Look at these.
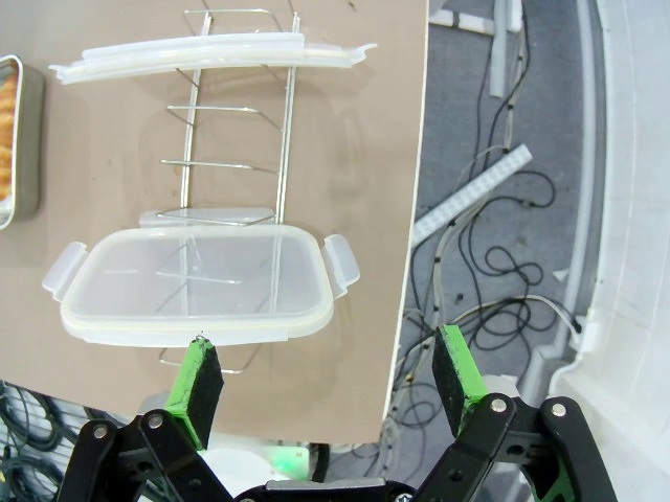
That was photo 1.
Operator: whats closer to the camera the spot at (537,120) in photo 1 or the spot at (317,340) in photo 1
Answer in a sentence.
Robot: The spot at (317,340) in photo 1 is nearer the lens.
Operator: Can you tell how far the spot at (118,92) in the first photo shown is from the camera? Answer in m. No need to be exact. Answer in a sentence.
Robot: Its depth is about 0.31 meters.
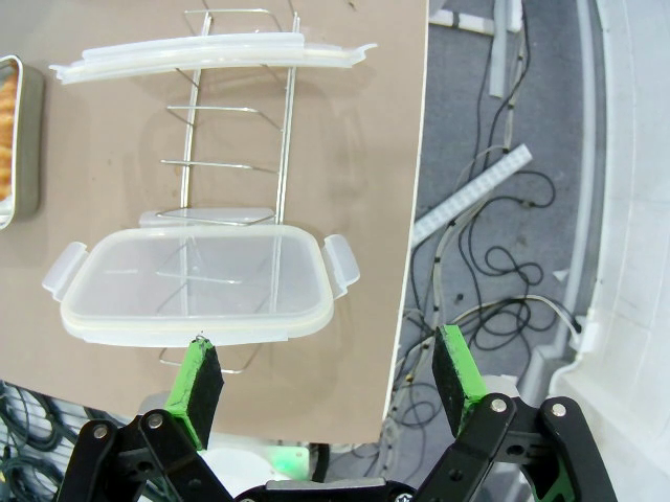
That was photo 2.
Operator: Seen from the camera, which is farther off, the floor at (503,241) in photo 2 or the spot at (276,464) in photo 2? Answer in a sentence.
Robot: The more distant is the floor at (503,241) in photo 2.
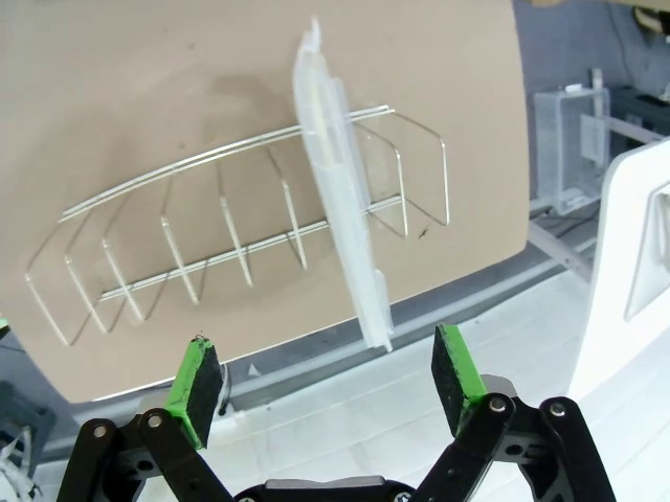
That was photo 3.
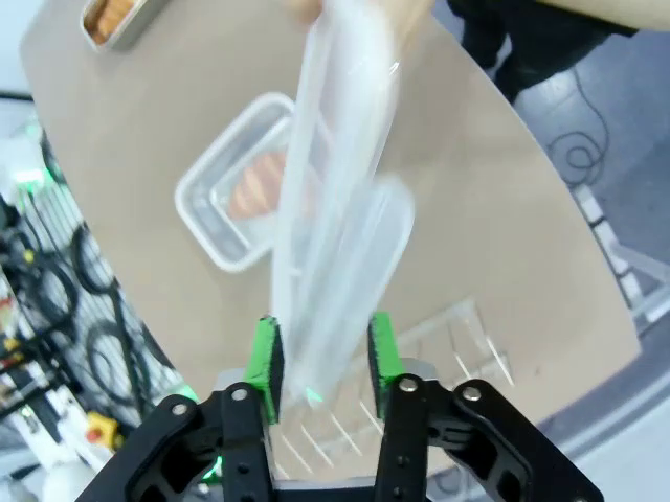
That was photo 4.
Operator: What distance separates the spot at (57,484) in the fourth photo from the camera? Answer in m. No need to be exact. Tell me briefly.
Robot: Maybe 0.78 meters.
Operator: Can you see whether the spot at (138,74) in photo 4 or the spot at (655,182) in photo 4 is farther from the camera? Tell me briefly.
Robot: Looks like the spot at (655,182) in photo 4.
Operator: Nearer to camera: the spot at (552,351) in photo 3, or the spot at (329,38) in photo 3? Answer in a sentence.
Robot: The nearer one is the spot at (329,38) in photo 3.
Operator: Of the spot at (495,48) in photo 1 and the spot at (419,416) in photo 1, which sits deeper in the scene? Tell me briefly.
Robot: Looks like the spot at (419,416) in photo 1.
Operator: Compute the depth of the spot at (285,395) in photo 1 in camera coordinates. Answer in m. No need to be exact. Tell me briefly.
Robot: Roughly 0.38 meters.
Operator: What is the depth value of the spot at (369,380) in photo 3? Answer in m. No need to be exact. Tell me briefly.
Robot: 1.53 meters from the camera.
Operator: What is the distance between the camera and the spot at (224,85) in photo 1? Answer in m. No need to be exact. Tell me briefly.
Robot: 0.31 meters.
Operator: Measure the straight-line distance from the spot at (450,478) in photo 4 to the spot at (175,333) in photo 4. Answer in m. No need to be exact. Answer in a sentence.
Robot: That's roughly 1.46 meters.
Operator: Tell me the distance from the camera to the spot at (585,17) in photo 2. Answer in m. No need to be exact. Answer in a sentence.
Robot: It's about 1.06 meters away.
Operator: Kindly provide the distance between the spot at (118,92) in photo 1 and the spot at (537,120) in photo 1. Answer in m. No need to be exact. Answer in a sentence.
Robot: I'd say 1.33 meters.
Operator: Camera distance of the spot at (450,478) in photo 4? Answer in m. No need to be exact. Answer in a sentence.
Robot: It's 1.44 meters away.
